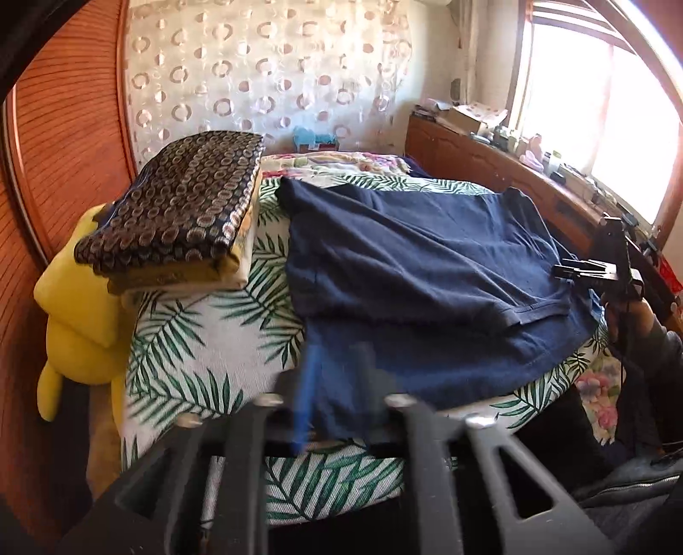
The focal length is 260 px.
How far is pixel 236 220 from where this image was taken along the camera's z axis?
217mm

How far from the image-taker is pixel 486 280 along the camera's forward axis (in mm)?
253

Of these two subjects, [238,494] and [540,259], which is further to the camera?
[540,259]

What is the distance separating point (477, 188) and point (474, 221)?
21.6cm

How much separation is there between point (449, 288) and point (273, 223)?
0.738 ft

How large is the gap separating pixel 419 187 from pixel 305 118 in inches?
68.05

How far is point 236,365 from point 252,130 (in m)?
2.00

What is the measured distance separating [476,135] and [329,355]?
1921 millimetres

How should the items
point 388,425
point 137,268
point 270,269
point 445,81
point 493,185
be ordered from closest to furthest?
point 388,425, point 137,268, point 270,269, point 493,185, point 445,81

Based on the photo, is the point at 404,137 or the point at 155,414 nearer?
the point at 155,414

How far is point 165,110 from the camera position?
1279 millimetres

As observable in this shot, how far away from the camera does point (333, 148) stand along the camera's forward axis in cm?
177.5

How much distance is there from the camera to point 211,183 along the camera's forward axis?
0.26 m

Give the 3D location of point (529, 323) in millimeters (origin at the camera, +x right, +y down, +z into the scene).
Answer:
(219, 40, 234)

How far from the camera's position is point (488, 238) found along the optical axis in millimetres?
348

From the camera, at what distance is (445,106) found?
1.62 metres

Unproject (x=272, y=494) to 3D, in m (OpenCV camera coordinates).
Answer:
(-0.038, 0.130, 0.124)

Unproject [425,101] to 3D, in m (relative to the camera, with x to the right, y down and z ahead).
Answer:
(0.782, -1.592, 1.745)

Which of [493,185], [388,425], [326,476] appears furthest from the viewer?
[493,185]

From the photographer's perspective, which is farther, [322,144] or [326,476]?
[322,144]

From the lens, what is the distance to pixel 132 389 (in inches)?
6.00

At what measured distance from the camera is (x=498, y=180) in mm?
1313

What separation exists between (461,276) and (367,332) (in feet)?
0.40
